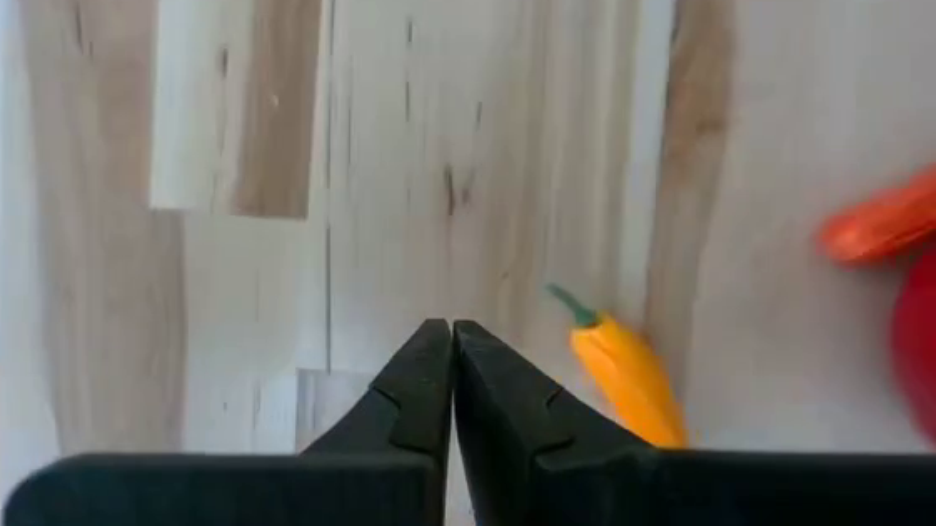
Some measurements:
<question>Would pushing the red tomato located at (911, 334) toward the gripper mean moving it rightward in the camera's view?</question>
<answer>no</answer>
<question>If the yellow pepper located at (619, 359) gets towed away from the middle of the image, which side goes last, left or right?</question>
<answer>left</answer>
<question>Between the red tomato located at (911, 334) and the yellow pepper located at (619, 359), which would max() with key set to pixel x return, the red tomato located at (911, 334) or the yellow pepper located at (619, 359)?</question>
<answer>the red tomato</answer>
